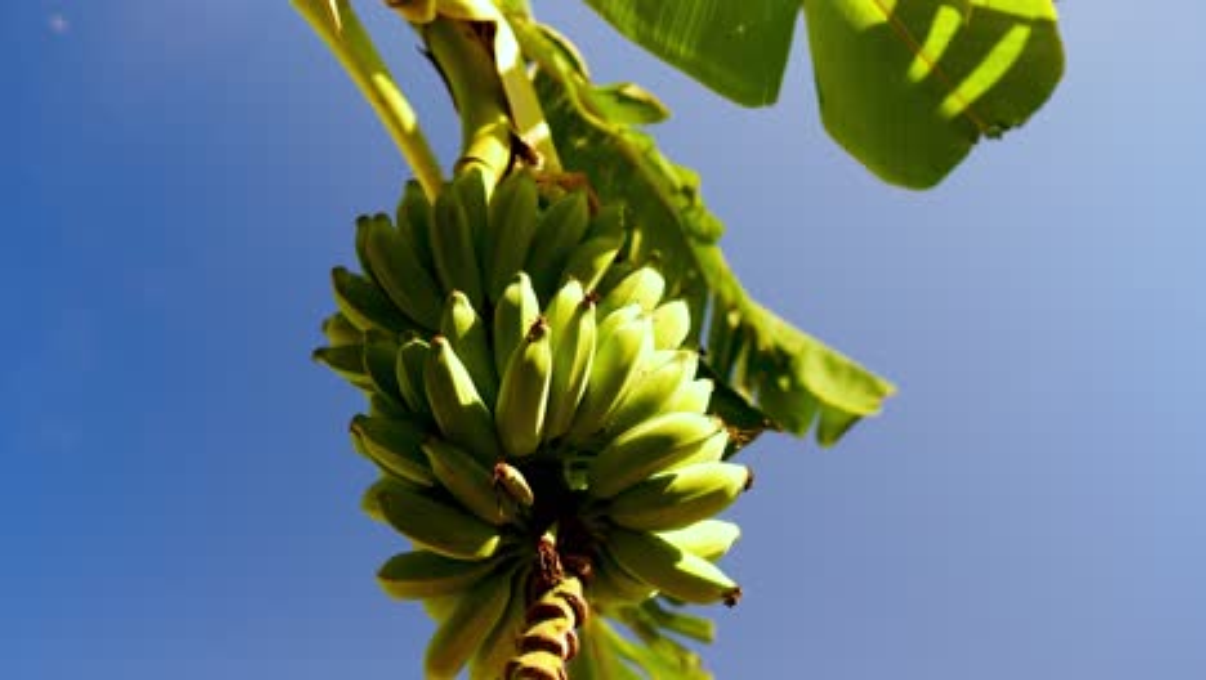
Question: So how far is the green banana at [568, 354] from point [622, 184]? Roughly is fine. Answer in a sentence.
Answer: My estimate is 58 centimetres.

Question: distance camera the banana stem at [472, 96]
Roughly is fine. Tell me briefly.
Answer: 118 centimetres from the camera.

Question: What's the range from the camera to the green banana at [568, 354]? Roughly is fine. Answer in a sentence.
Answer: It's roughly 92 centimetres from the lens.

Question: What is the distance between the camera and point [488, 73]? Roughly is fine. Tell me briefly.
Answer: About 120 centimetres.

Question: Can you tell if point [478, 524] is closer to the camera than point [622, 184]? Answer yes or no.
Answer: yes

